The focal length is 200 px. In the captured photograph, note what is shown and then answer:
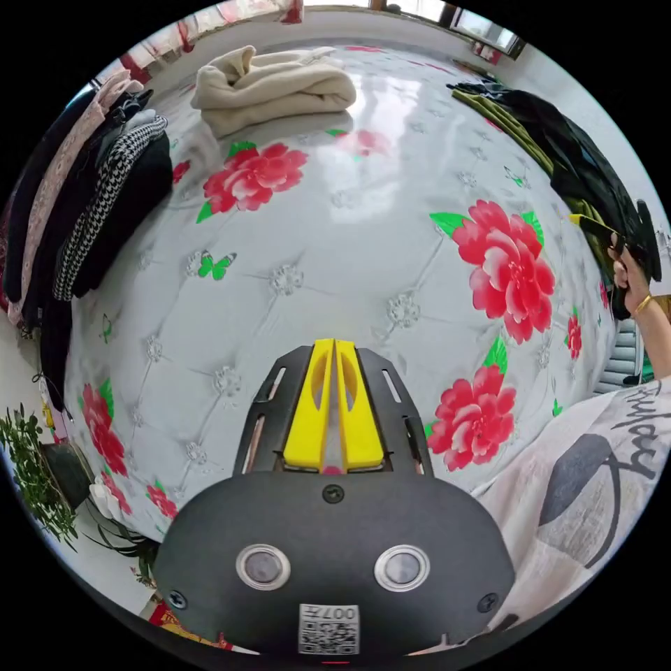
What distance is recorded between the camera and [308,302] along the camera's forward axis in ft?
0.703

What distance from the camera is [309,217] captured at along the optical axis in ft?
0.725

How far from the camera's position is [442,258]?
0.215 metres

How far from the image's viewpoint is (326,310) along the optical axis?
21.3 cm

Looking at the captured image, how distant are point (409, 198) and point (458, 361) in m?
0.226

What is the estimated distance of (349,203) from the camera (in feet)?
0.725

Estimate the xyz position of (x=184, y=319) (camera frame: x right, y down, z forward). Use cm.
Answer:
(-20.7, -3.0, 21.5)

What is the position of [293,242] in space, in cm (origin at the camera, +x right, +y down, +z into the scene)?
(-5.6, -12.1, 21.9)

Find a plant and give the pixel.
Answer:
(34,469)

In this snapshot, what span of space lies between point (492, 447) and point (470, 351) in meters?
0.155

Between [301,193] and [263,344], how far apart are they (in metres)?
0.210

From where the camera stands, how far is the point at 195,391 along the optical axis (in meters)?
0.209

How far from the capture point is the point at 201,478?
0.202 metres

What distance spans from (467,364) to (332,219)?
0.810 ft

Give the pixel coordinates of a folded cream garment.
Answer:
(272, 83)

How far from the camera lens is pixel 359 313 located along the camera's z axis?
0.212 meters
